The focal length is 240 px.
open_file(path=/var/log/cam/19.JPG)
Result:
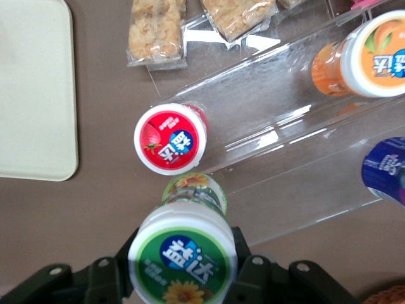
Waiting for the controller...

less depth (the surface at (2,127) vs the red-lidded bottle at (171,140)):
The red-lidded bottle at (171,140).
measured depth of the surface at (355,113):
26 centimeters.
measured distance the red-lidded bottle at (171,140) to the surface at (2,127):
34 centimeters.
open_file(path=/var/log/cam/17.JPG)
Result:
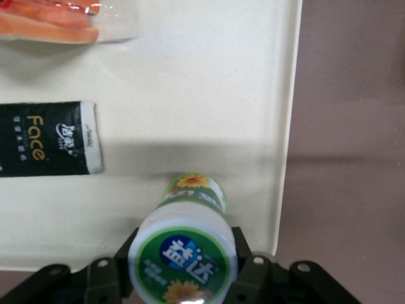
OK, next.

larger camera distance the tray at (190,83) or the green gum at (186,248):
The tray.
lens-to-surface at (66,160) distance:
17 centimeters.
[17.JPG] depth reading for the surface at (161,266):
12 centimeters.
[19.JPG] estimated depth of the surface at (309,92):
32 centimeters.
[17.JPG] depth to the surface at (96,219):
21 centimeters.
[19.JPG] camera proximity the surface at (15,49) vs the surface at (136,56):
The surface at (136,56).
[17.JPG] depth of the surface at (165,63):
19 centimeters.
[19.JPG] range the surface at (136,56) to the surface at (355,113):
25 centimeters.
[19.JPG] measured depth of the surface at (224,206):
19 centimeters.
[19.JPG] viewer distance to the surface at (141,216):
38 centimeters.
